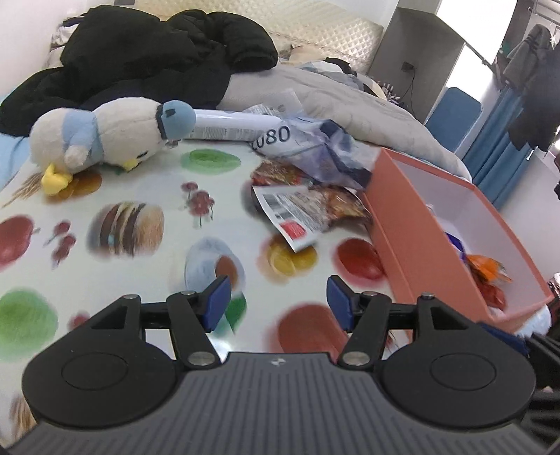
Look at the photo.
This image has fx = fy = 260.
[request] How much farther from the camera is point <392, 52> than the plush duck at <109, 134>?
[reply] 138.2cm.
[request] What's the depth of point <341, 76> in this frame?
[reply] 113.4cm.
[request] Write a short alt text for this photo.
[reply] A black gripper reaches over a bed with a patterned sheet, a soft toy and an open box.
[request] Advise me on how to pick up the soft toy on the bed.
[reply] Squeeze gently around its middle, then lift.
[request] What distance separates point <416, 150> from the camera?
[reply] 78.4cm.
[request] I'm trying to figure out if point <432, 221> or point <198, 349> is closer to the camera. Which?
[reply] Point <198, 349>.
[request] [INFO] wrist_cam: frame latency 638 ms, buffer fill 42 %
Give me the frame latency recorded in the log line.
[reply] 638 ms
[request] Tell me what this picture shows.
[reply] It shows a bed with a patterned sheet holding a soft toy, dark bunched fabric, some packets and an open reddish box, with a black gripper in the foreground.
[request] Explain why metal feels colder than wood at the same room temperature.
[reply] Metal conducts heat away from your skin faster than wood does.
